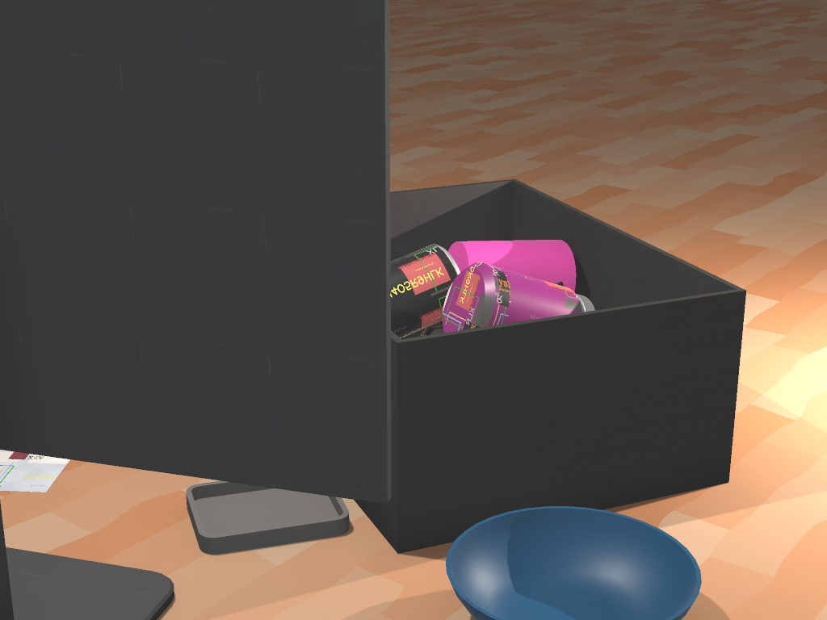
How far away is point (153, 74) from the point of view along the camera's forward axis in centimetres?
72.1

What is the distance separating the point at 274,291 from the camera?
2.439ft

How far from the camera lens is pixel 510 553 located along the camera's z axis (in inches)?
37.27

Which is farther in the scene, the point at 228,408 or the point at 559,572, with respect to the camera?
the point at 559,572

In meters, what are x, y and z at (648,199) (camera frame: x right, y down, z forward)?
(0.355, -0.166, 1.975)

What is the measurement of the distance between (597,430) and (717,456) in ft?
0.411

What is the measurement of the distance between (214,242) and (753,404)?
683mm

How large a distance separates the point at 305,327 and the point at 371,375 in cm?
4.7

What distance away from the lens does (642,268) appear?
1168mm

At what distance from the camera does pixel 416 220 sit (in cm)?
135.0

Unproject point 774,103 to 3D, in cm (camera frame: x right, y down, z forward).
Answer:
(74.6, -42.7, 271.3)

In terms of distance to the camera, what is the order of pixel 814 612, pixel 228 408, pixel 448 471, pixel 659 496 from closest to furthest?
pixel 228 408 < pixel 814 612 < pixel 448 471 < pixel 659 496

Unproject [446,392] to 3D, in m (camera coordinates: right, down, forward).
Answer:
(0.024, 0.061, 0.959)

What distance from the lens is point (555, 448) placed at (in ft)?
3.328

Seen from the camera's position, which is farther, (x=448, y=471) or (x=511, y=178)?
(x=511, y=178)

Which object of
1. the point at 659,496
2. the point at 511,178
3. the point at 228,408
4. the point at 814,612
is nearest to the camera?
the point at 228,408

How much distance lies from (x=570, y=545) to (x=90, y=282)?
403 millimetres

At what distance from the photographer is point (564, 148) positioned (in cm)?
231.1

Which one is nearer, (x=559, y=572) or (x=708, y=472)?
(x=559, y=572)

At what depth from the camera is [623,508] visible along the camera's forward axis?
3.458ft

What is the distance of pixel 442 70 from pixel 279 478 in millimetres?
2420

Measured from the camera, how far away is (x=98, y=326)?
78.5cm

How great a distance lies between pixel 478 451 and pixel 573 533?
93mm
